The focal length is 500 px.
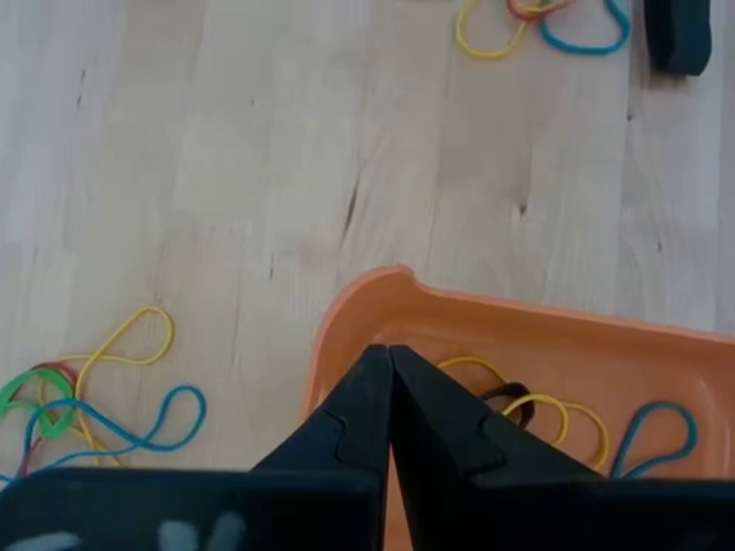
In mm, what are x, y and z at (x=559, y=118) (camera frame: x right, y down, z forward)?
(102, -84, 273)

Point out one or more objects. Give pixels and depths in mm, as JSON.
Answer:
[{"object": "orange bin", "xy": [567, 381], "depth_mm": 250}]

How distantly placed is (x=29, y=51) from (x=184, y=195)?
13.4 centimetres

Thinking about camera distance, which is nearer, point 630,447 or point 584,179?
point 630,447

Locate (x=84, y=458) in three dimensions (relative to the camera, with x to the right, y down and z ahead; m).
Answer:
(-0.146, 0.095, 0.242)

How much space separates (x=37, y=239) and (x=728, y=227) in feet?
1.20

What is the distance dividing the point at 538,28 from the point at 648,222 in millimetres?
121

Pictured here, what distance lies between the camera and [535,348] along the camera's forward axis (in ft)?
0.83

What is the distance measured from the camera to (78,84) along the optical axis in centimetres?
27.3

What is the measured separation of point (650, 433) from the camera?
24.6 cm

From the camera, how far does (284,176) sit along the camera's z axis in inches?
10.51

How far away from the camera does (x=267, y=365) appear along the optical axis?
252mm

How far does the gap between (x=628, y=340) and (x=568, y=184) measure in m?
0.09

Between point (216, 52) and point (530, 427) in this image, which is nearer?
point (530, 427)

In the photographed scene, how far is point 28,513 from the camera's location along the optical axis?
34 millimetres

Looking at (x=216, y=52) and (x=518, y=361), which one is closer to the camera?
(x=518, y=361)

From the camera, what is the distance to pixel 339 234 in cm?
26.3

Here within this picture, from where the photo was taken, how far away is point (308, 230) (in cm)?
26.3
